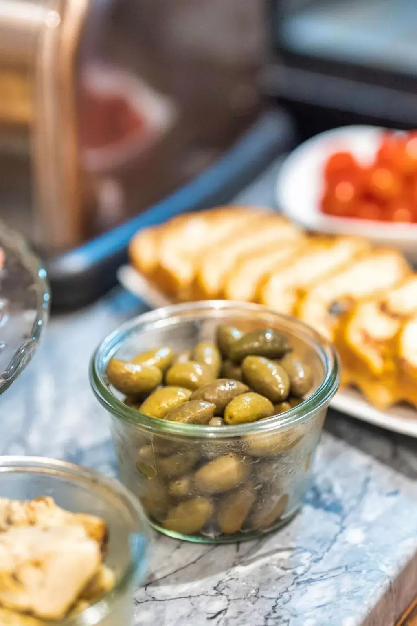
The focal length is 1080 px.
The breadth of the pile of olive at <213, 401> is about 9.0 cm.
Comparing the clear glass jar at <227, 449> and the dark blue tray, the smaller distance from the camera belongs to the clear glass jar.
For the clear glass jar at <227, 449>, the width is 10.1 cm.
